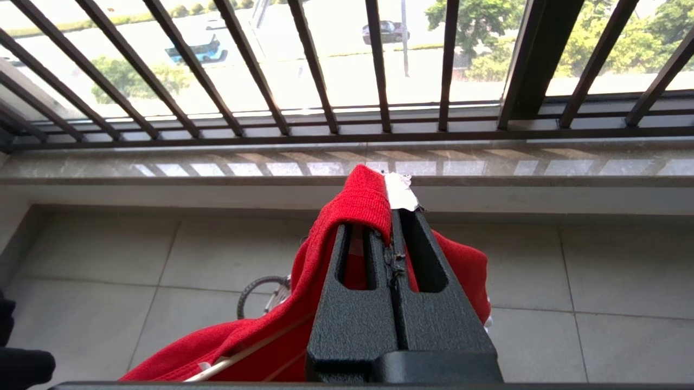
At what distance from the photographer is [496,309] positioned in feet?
3.11

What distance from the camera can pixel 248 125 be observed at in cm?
97.2
